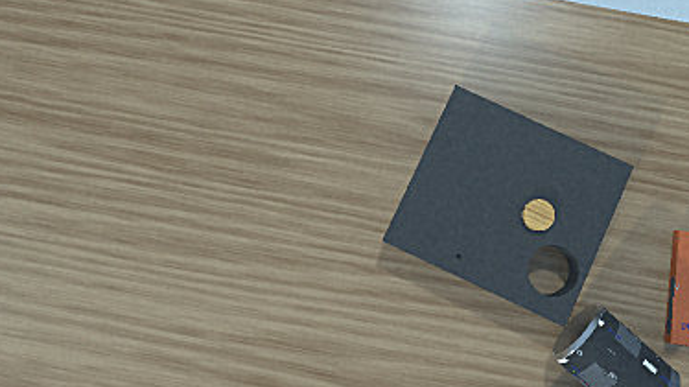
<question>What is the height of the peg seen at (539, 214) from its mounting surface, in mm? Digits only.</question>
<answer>8</answer>
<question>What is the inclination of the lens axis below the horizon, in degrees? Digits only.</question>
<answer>83</answer>
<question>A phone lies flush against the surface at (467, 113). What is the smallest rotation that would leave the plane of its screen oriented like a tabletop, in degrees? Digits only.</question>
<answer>0</answer>
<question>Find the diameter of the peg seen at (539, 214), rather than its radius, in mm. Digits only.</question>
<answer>33</answer>
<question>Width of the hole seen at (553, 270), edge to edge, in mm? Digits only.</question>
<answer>54</answer>
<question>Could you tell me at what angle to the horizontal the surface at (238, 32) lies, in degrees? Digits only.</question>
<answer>0</answer>
